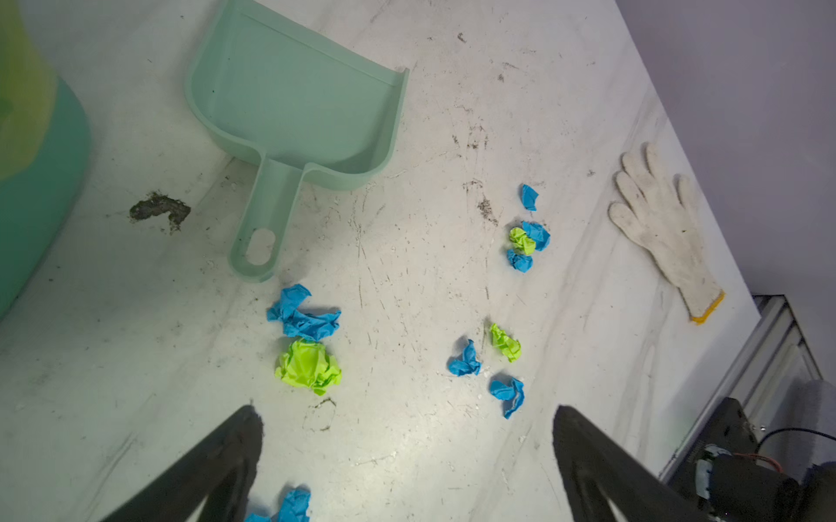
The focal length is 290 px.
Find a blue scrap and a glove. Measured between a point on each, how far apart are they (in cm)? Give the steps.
Blue scrap: at (303, 325), depth ≈ 19.4 cm
Glove: at (657, 222), depth ≈ 36.3 cm
Difference in the image plane ≈ 38.6 cm
Depth difference = 36.3 - 19.4 = 16.9 cm
Distance = sqrt(difference in the image plane^2 + depth difference^2) = sqrt(38.6^2 + 16.9^2) = 42.1 cm
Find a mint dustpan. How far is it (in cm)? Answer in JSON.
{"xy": [294, 104], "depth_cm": 23.4}
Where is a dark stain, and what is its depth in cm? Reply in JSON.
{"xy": [158, 203], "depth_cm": 19.5}
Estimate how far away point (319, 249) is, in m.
0.227
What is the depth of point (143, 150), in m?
0.196
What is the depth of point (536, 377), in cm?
27.8
